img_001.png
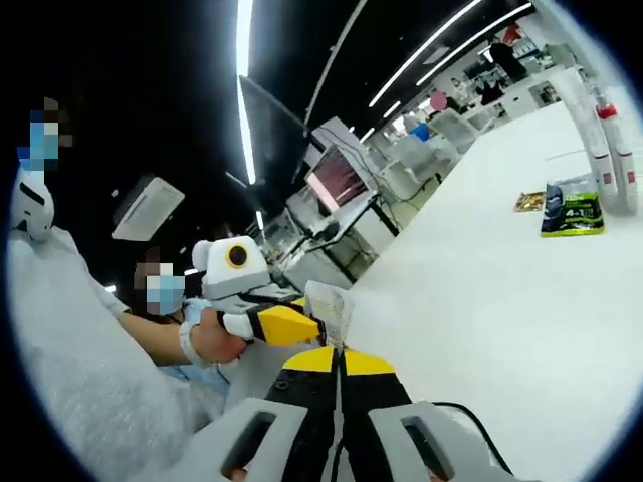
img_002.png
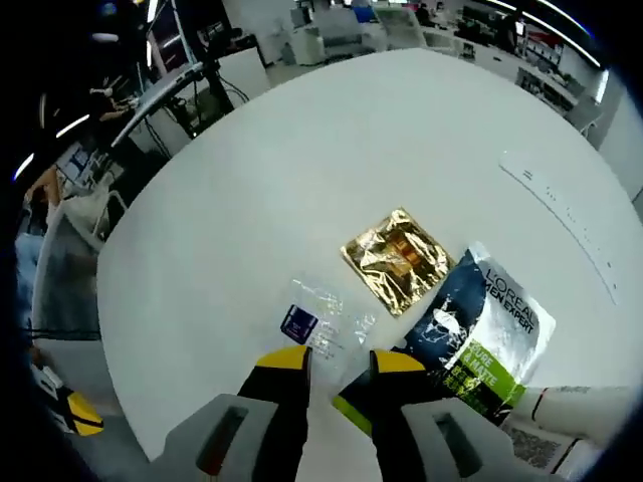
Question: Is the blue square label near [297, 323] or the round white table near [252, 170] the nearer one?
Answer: blue square label

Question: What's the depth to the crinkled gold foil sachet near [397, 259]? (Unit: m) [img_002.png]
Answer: 0.152

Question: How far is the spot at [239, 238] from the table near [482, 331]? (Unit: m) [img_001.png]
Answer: 0.298

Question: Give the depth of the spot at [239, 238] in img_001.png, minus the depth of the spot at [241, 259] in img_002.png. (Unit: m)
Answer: 0.050

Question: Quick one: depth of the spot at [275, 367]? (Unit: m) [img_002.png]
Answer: 0.084

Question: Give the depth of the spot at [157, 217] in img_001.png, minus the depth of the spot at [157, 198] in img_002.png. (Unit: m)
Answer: 1.767

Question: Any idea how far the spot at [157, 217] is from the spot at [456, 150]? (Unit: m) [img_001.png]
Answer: 3.564

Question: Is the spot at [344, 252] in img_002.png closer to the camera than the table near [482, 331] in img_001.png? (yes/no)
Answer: yes

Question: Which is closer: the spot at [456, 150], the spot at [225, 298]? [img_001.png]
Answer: spot at [225, 298]

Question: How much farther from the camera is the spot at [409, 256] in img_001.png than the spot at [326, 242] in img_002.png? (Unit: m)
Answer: 0.314

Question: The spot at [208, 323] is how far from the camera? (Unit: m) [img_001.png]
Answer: 0.213

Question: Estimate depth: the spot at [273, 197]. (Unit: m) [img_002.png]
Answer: 0.195

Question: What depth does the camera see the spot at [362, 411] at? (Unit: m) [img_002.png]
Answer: 0.108

